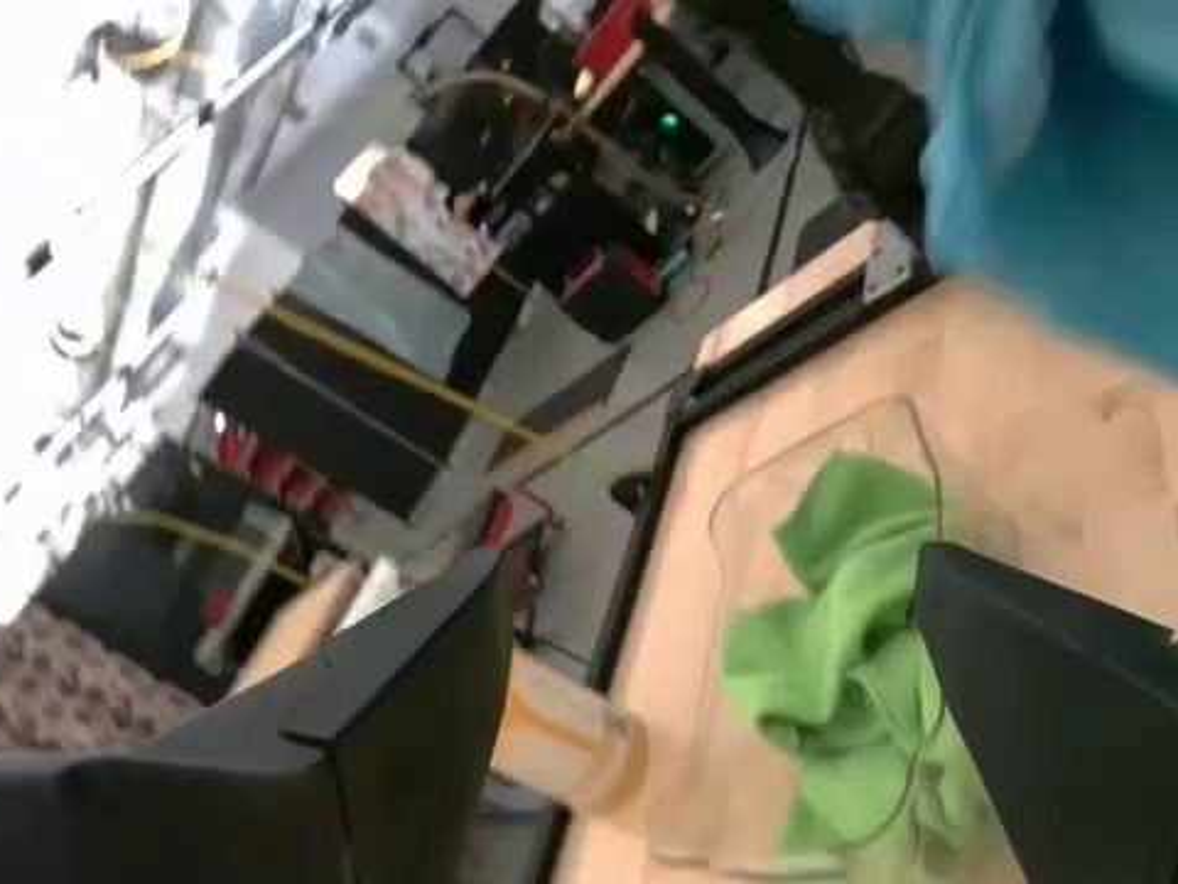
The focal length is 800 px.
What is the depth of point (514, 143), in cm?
459.4
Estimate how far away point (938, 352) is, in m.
0.65
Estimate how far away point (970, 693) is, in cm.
9.2
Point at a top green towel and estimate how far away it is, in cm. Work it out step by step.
Position in the image: (830, 676)
Edges: (811, 482), (871, 837)
Size in pixels = √((871 − 811)² + (837 − 482)²) = 360 px
Real size ≈ 20.6 cm
Depth = focal length × real size ÷ size in pixels = 800 × 20.6 ÷ 360 = 45.8 cm
